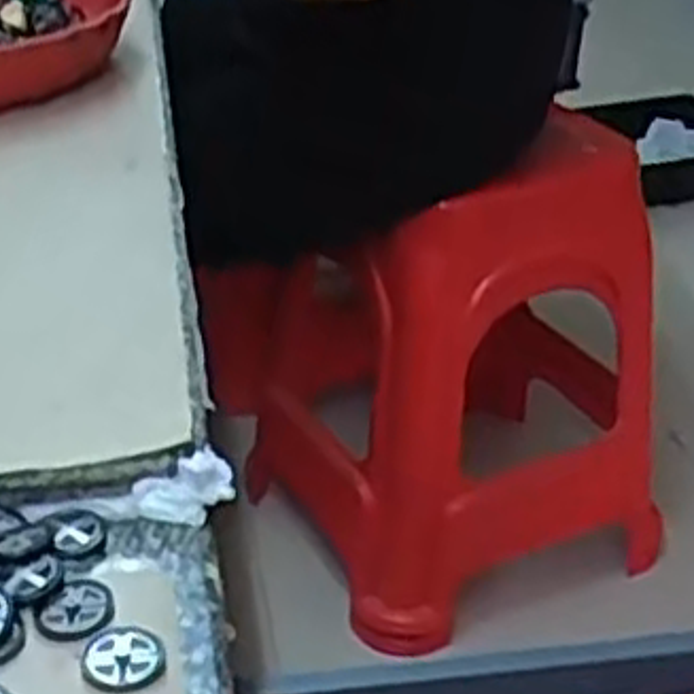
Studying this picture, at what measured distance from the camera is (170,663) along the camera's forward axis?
445mm

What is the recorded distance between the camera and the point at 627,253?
1419 mm

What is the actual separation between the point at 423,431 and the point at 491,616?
23.5 centimetres

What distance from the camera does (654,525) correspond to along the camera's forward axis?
1.486m

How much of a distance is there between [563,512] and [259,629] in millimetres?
368

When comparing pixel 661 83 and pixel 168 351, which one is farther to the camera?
pixel 661 83

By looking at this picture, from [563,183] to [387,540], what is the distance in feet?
1.340

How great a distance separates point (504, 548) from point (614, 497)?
0.155 metres

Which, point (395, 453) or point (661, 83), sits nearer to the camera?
point (395, 453)

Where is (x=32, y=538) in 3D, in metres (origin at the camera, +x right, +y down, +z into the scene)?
(-0.114, 0.070, 0.485)

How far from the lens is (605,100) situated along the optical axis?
7.976ft

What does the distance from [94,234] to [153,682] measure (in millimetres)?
310

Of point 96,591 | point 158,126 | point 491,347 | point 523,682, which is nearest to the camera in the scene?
point 96,591

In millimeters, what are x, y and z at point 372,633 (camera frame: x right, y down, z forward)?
(27, 305, 1415)

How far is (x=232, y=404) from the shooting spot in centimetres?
169.1

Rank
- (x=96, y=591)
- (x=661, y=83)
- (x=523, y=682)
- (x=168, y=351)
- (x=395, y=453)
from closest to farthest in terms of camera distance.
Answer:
(x=96, y=591)
(x=168, y=351)
(x=523, y=682)
(x=395, y=453)
(x=661, y=83)

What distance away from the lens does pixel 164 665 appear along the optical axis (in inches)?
17.45

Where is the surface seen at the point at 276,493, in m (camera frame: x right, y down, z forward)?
(-0.082, 0.173, 1.568)

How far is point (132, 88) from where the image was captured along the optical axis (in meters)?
0.862

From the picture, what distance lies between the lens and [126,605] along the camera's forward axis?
465 mm

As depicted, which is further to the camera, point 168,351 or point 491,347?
point 491,347

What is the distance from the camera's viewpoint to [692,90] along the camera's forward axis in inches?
95.92

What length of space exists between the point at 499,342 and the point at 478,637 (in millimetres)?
383
